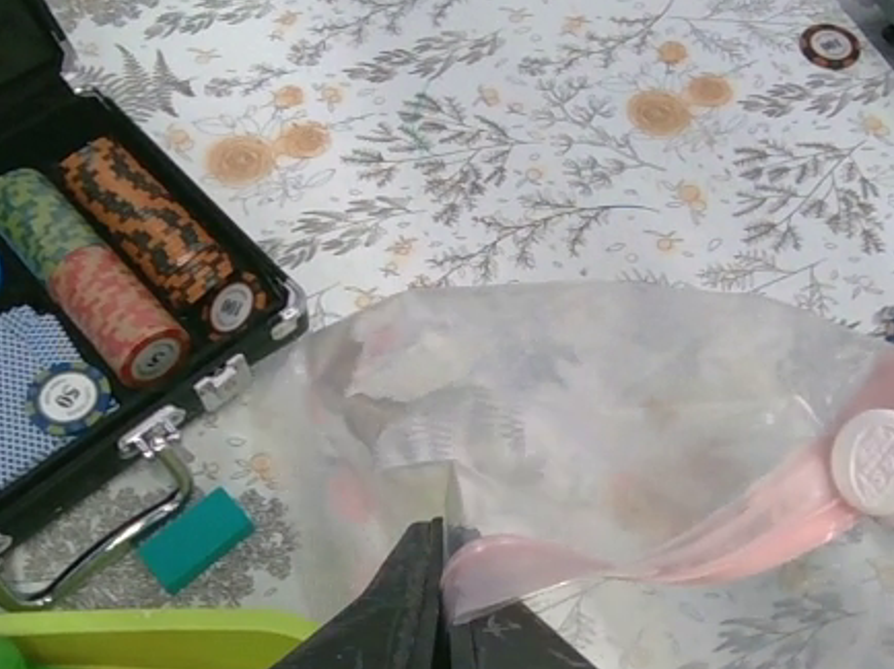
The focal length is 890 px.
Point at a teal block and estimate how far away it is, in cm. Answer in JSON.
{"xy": [188, 546], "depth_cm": 41.5}
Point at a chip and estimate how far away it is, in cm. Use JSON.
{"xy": [69, 392], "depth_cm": 43.0}
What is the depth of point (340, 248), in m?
0.51
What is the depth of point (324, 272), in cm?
49.9
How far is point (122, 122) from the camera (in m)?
0.49
